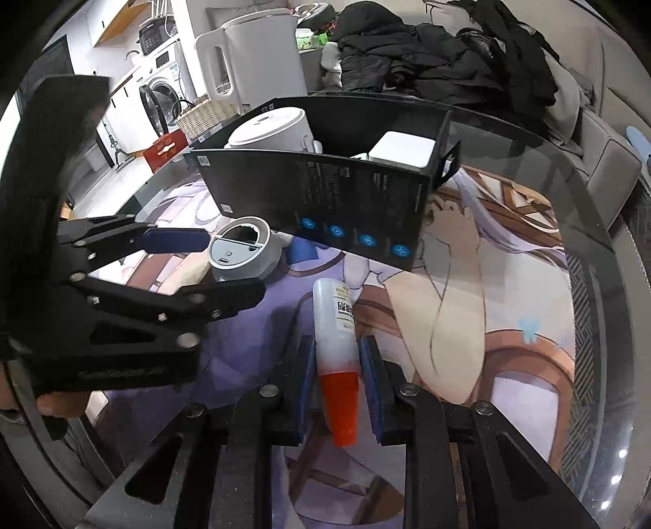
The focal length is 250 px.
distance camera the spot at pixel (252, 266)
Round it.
~16 cm.

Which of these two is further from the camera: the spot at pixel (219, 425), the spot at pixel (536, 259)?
The spot at pixel (536, 259).

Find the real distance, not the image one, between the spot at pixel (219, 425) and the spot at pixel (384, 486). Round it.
~9 cm.

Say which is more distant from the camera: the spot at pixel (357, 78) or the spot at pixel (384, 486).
The spot at pixel (357, 78).

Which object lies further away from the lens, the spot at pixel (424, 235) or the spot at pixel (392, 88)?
The spot at pixel (392, 88).

